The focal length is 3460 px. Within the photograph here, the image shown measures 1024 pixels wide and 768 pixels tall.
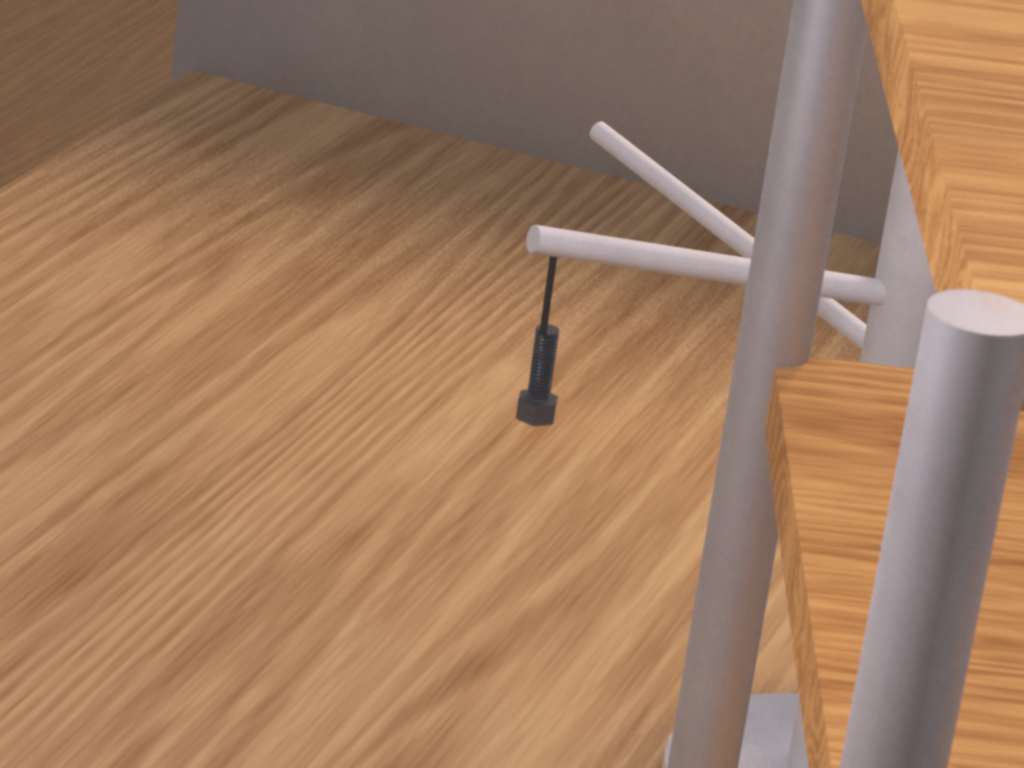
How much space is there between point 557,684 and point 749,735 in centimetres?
8.4

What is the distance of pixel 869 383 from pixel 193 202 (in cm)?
84.3

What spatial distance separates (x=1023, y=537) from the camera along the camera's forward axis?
81.9 centimetres

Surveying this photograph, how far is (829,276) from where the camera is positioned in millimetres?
1146

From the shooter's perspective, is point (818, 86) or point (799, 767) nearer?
point (818, 86)

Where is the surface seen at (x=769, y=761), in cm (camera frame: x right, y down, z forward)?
(9.2, 13.5, 124.1)

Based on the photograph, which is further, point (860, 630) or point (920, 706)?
point (860, 630)

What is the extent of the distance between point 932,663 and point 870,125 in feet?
3.744

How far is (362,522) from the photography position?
1403 millimetres

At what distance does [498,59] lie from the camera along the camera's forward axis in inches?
70.70

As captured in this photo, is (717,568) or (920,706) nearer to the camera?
(920,706)

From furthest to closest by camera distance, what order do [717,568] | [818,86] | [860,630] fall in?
[717,568] → [818,86] → [860,630]

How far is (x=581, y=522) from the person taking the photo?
1.427m

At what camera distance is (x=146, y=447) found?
1441 millimetres

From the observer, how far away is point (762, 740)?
4.114 feet

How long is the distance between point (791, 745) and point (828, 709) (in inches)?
20.03

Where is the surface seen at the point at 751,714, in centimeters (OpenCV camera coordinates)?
(8.8, 12.1, 127.0)

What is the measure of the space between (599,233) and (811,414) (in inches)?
33.73

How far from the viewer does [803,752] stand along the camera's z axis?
122.9 centimetres

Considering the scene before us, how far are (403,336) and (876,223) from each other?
0.979 ft

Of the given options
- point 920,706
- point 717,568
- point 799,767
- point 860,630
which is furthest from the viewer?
point 799,767

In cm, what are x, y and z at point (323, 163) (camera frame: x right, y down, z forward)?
(-9.6, -11.2, 176.1)

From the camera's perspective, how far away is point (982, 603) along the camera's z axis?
786 millimetres
